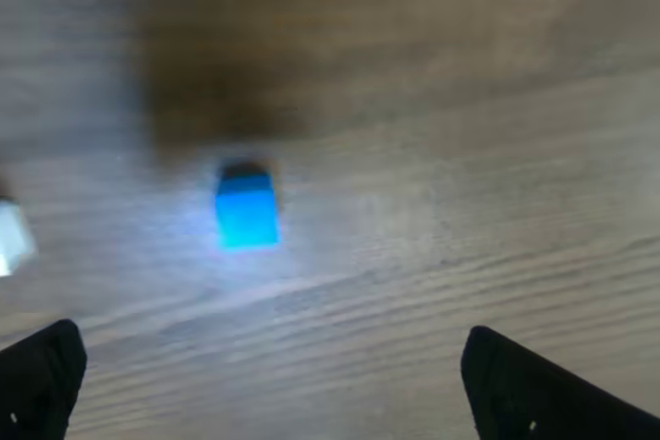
How far forward along the gripper's pointing direction does the blue cube at <246, 212> sit relative to the gripper's fingertips? In centimeters, please. Roughly is fine. Digits only. -> 8
The gripper must shift which way to line up with the blue cube at <246, 212>, left or right? -> left
